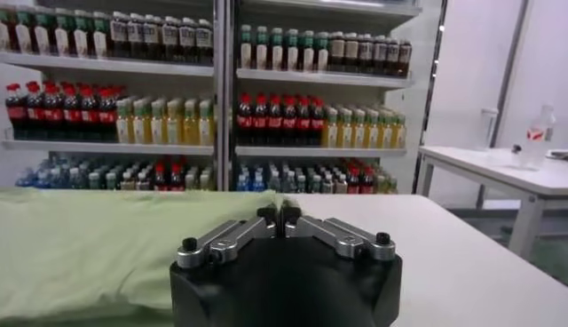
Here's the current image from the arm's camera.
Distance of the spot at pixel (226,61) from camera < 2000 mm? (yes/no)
yes
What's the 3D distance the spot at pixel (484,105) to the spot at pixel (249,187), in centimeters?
Straight line: 191.0 cm.
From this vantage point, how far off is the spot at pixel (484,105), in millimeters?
Somewhere near 2183 mm.
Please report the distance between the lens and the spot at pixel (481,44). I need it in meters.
I'd estimate 2.084 m.
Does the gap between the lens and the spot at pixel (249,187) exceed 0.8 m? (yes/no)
yes
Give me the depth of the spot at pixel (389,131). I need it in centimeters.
It's roughly 149.1 cm from the lens.
